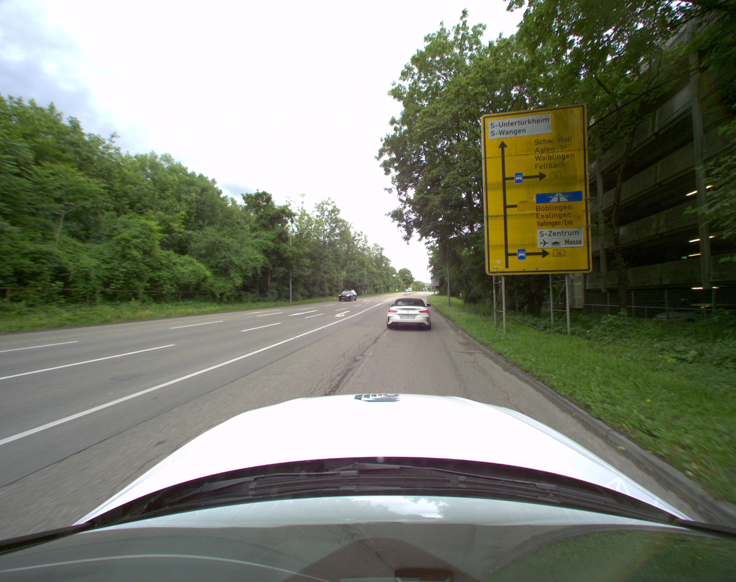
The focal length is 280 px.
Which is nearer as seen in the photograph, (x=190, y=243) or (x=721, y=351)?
(x=721, y=351)

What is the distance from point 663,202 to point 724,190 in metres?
20.9

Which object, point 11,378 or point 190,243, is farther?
point 190,243

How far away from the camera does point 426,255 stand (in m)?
67.4

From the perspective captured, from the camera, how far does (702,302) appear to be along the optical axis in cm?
1341

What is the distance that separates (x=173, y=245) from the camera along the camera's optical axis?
68.6 feet

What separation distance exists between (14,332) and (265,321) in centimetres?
828

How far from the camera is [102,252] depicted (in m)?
14.2

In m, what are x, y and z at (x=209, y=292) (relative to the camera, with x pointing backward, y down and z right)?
(-20.46, 0.22, -12.15)

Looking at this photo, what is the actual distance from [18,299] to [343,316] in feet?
46.9

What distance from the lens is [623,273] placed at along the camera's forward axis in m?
12.6

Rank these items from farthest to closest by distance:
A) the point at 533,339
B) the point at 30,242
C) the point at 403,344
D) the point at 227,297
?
1. the point at 227,297
2. the point at 30,242
3. the point at 403,344
4. the point at 533,339

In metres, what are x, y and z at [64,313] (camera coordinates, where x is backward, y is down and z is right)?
(-11.75, 1.02, -13.15)

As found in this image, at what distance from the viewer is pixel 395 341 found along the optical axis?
28.4 feet

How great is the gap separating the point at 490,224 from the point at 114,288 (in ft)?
62.4

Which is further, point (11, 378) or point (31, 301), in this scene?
point (31, 301)

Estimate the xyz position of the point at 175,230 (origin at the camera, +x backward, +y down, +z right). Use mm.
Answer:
(-20310, -4294, -14592)

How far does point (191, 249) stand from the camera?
21169 mm

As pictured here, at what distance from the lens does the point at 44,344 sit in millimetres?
7893

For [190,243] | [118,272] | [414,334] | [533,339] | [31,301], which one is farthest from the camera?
[190,243]

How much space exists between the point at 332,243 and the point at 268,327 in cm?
2652

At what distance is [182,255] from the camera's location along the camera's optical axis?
22778 mm

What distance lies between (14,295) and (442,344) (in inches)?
650
